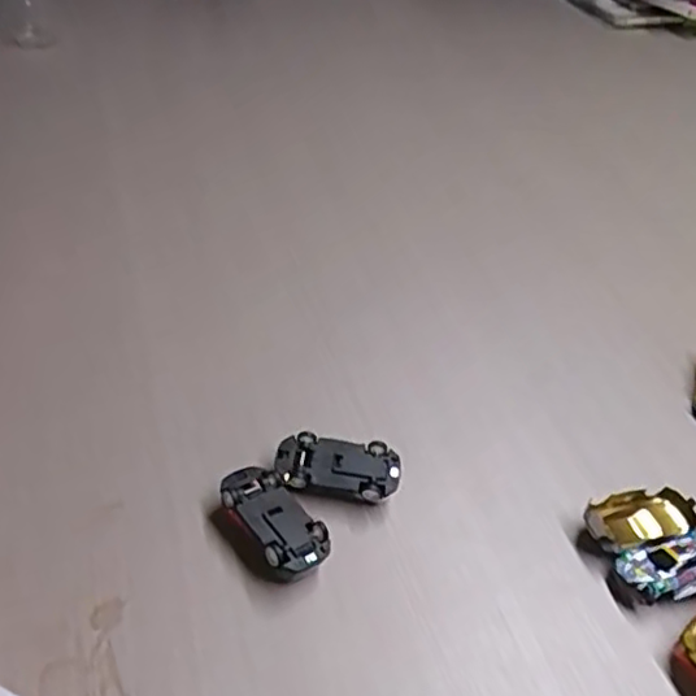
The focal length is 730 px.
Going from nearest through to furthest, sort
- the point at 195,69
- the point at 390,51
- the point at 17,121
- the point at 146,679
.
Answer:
1. the point at 146,679
2. the point at 17,121
3. the point at 195,69
4. the point at 390,51

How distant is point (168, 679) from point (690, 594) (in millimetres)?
250

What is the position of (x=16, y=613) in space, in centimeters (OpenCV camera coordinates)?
(-15.0, 12.0, 33.1)

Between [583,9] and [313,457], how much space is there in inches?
36.28

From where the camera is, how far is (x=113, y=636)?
32.5 centimetres

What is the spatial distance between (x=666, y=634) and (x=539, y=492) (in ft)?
0.323

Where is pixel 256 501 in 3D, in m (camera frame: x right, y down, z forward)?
(-0.045, 0.076, 0.363)

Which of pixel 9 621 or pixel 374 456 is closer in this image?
pixel 9 621

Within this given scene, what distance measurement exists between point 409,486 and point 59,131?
1.784 feet

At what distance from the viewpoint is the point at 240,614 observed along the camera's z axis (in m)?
0.339

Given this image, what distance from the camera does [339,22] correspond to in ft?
3.554

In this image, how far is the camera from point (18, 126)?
0.659 meters

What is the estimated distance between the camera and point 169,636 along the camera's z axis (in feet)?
1.073

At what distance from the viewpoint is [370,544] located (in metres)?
0.375

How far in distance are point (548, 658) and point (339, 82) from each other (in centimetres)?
93.6

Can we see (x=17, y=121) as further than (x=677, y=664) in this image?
Yes

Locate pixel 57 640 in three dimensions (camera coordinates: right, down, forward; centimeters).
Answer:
(-12.8, 12.9, 32.2)

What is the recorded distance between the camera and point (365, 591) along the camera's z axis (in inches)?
14.00

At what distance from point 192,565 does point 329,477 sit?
0.267 ft

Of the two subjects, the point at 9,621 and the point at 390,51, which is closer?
the point at 9,621

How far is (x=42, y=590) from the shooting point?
1.116 feet

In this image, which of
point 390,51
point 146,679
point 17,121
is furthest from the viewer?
point 390,51

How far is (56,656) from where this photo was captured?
319 millimetres
